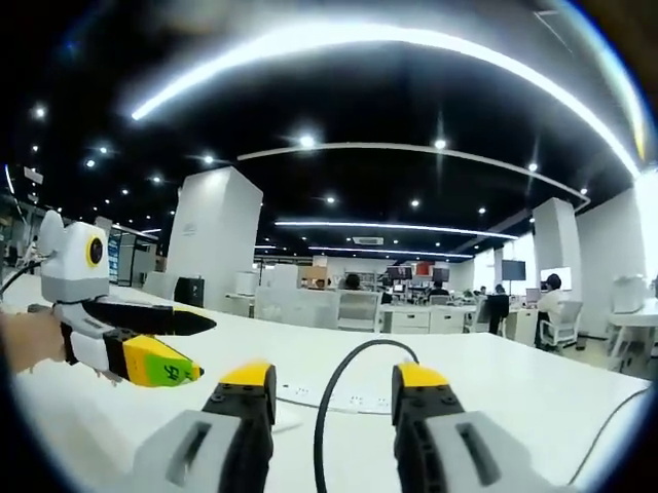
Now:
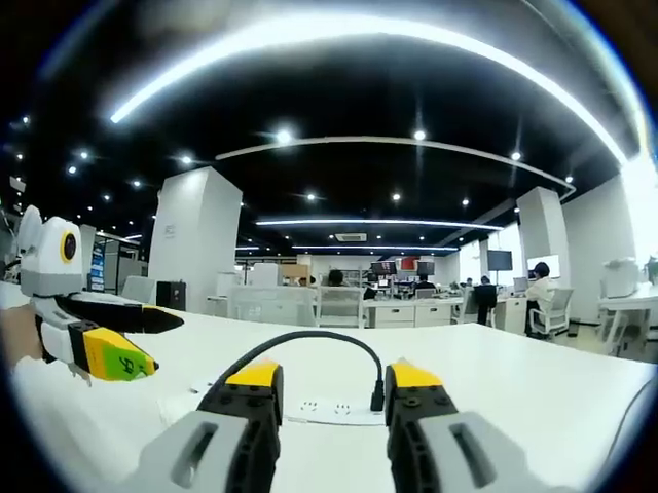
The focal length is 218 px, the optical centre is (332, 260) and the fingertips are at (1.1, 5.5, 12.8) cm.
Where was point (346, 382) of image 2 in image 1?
[363, 382]
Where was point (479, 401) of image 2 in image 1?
[486, 403]
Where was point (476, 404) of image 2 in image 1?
[483, 405]
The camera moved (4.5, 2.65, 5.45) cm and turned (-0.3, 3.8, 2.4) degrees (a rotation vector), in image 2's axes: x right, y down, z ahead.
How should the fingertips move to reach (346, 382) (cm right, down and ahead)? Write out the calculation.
Match in image 1: (363, 382)
Lens distortion: too large to triangulate
Estimated depth ≈ 30.5 cm
Right of the camera ≈ 2.4 cm
Down from the camera ≈ 19.4 cm
Offset = (right, down, depth) - fingertips = (2.4, 19.4, 30.5) - (1.1, 5.5, 12.8) = (1.3, 13.9, 17.7) cm
Would closing now pinch that exact spot? no
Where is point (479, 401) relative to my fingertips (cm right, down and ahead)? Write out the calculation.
Match in image 1: (486, 403)
Lens distortion: too large to triangulate
Estimated depth ≈ 19.1 cm
Right of the camera ≈ 19.5 cm
Down from the camera ≈ 18.7 cm
Offset = (right, down, depth) - fingertips = (19.5, 18.7, 19.1) - (1.1, 5.5, 12.8) = (18.4, 13.2, 6.3) cm
Would closing now pinch that exact spot? no
